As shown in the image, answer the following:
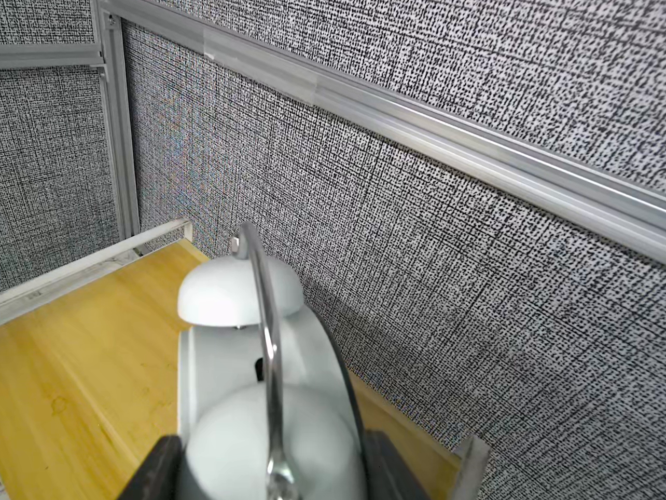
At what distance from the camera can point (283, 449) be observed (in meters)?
0.072

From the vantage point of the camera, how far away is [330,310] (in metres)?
0.531

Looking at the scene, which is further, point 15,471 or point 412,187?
point 412,187

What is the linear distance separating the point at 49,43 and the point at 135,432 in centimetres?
65.2

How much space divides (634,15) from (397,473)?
0.320 m

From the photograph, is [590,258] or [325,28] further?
[325,28]

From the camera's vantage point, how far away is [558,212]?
0.288 meters

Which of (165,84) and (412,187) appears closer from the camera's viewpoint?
(412,187)

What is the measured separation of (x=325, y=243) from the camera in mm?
493

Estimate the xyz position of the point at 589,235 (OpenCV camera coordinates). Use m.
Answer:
(0.203, -0.010, 0.327)

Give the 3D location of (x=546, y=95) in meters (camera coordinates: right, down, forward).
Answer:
(0.161, -0.111, 0.307)

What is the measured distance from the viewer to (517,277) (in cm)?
37.0

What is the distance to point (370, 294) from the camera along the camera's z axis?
479 mm

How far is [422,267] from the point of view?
1.383ft

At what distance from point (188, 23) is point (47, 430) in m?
0.492

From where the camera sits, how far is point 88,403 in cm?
19.3

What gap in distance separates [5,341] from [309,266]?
37.5cm
